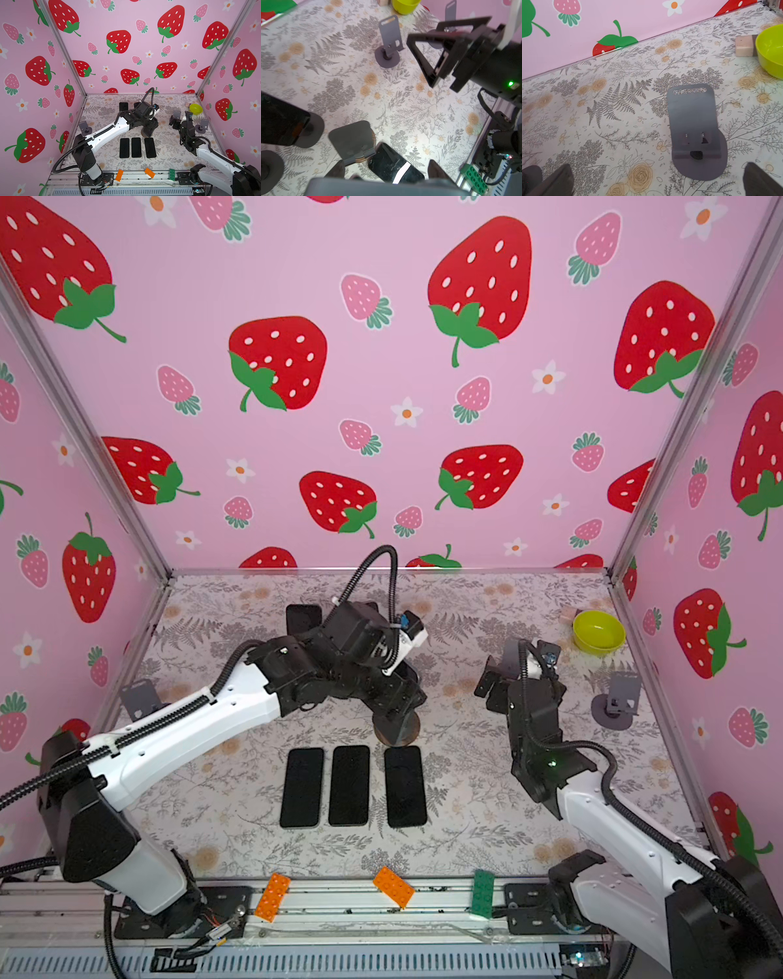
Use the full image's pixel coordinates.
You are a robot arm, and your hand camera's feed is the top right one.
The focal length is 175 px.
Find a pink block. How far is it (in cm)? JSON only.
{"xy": [745, 45], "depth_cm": 35.5}
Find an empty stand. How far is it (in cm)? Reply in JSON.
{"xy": [692, 127], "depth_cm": 21.7}
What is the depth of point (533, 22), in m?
0.473
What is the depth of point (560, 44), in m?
0.522
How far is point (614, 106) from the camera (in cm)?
37.2
